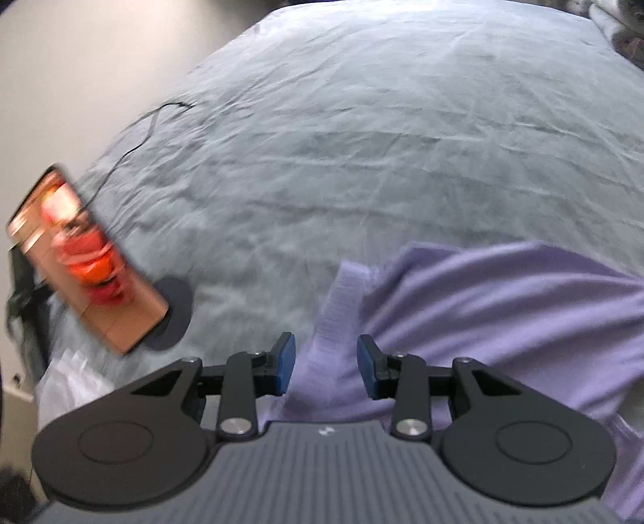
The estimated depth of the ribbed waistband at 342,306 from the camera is 21.0 centimetres.
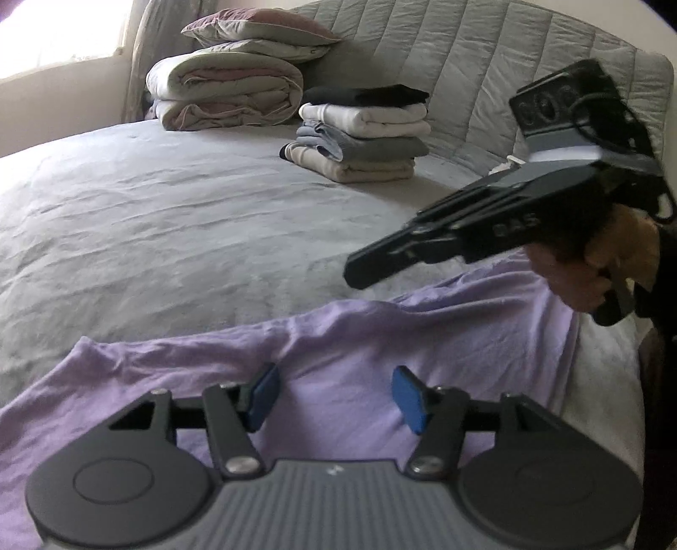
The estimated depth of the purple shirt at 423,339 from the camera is 19.1 centimetres.
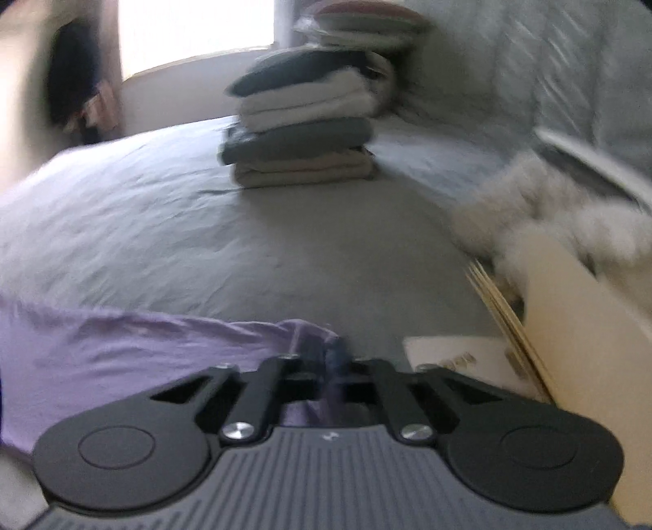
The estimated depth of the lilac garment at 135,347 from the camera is 15.3 centimetres.
